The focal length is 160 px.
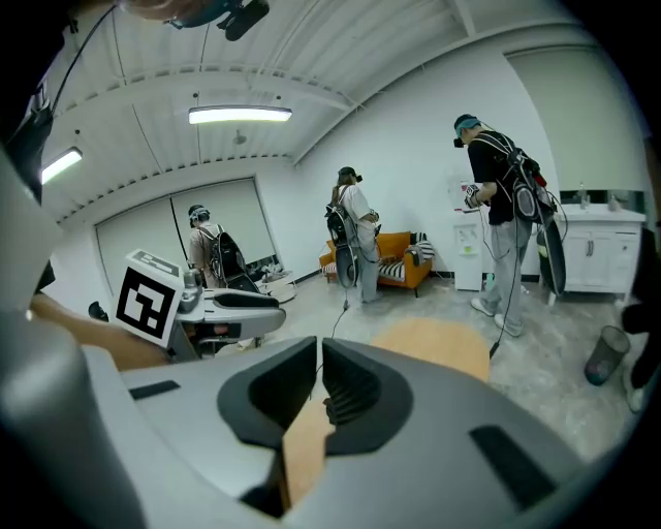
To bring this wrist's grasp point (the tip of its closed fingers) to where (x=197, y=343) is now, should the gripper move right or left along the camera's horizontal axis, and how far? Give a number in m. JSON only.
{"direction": "left", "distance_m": 0.121}

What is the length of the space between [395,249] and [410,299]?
716mm

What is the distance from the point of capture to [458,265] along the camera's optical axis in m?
1.32

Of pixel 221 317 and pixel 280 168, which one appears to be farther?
pixel 280 168

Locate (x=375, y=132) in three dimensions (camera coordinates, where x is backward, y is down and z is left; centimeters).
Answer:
(-170.9, -180.5, -72.0)

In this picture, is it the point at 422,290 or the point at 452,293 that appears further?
the point at 422,290

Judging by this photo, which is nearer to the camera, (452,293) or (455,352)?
(455,352)

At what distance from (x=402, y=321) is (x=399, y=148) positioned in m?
2.04

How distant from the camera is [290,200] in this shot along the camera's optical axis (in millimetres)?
3156

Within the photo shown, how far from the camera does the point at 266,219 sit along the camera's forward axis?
301.5 cm

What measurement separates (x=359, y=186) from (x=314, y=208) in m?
1.26

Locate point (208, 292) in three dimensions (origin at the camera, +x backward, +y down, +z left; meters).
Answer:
(-0.185, 0.040, 0.158)

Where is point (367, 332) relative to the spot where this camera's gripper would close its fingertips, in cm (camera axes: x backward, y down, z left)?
(-122.6, 57.0, -41.1)

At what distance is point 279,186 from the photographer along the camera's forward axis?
3.00m

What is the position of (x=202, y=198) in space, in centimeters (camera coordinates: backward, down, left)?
(-236.6, -122.0, 223.9)

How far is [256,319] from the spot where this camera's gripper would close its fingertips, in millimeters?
82

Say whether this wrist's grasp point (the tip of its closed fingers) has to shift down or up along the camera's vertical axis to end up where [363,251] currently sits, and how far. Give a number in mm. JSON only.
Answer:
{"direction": "up", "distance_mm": 183}

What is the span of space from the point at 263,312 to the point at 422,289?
197.9 centimetres

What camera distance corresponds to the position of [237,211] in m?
2.76

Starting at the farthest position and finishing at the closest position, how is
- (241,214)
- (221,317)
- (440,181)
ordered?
(241,214), (440,181), (221,317)

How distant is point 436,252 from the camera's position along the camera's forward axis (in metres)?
1.73

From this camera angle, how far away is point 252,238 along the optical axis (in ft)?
9.76

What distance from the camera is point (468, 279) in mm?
1275

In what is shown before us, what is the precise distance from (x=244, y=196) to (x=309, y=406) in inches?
133.66

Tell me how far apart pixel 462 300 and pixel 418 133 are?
1902mm

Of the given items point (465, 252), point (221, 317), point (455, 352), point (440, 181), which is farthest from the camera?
point (440, 181)

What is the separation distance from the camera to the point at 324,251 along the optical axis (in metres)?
3.50
